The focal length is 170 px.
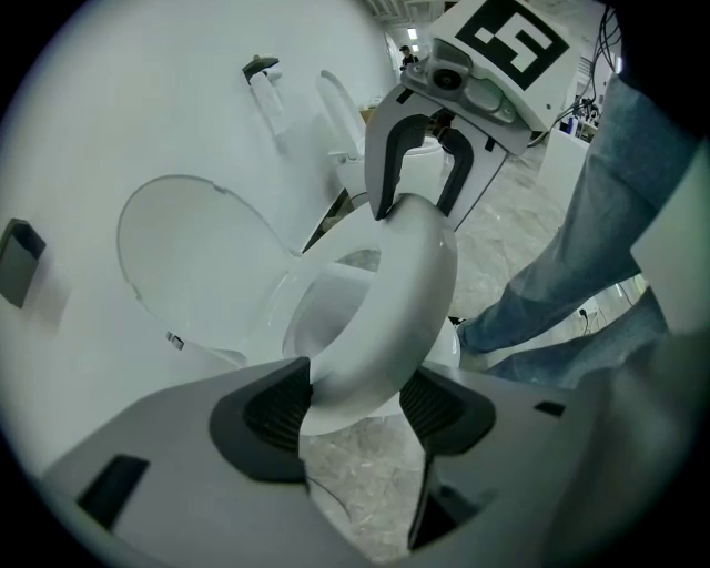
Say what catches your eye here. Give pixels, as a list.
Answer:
- toilet seat [413,283]

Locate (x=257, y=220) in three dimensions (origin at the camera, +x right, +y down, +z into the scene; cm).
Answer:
(-25.5, -16.6, 39.3)

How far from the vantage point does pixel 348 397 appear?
0.071 meters

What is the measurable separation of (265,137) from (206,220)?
63.3 centimetres

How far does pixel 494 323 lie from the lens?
0.445 metres

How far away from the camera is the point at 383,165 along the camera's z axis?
0.375 feet

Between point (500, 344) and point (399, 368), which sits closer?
point (399, 368)

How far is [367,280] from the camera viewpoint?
44.0cm

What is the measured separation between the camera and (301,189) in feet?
2.909

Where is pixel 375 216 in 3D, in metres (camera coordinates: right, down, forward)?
(0.019, -0.057, 0.139)

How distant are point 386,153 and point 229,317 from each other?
0.450 meters

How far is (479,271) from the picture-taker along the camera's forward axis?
2.454ft

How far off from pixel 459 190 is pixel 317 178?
1.138 m

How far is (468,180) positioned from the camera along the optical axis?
102mm

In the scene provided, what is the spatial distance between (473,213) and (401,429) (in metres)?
1.273

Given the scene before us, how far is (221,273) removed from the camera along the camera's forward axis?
33.5 cm

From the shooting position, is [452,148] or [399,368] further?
[452,148]

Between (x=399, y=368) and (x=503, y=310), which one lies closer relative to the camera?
(x=399, y=368)
